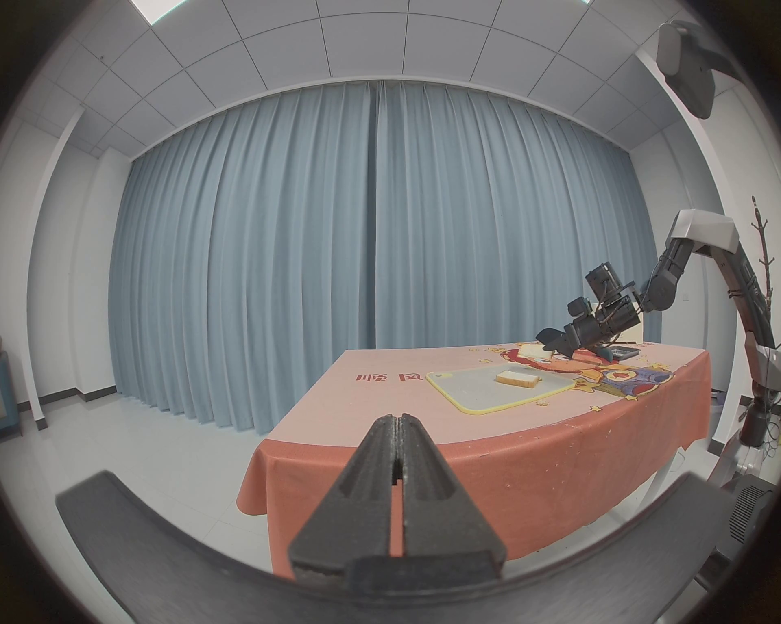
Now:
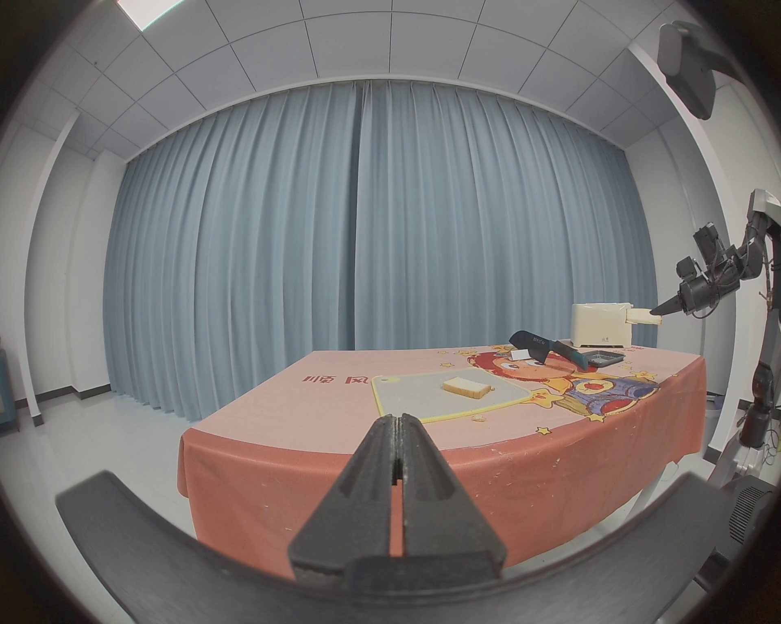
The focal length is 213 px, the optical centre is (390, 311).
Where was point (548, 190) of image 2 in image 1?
[558, 192]
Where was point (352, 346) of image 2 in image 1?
[377, 346]
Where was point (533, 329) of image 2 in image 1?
[545, 327]
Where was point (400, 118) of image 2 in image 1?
[414, 119]
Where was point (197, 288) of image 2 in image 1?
[209, 288]
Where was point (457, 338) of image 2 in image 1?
[474, 336]
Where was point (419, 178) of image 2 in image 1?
[436, 180]
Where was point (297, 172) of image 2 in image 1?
[313, 171]
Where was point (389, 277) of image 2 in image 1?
[408, 277]
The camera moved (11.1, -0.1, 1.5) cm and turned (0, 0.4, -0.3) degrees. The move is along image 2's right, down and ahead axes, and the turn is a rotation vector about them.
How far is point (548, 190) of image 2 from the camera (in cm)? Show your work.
In image 1: (558, 192)
Lens distortion: too large to triangulate
Depth ~ 128.0 cm
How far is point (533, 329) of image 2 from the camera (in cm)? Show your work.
In image 1: (545, 327)
Lens distortion: too large to triangulate
Depth ~ 130.3 cm
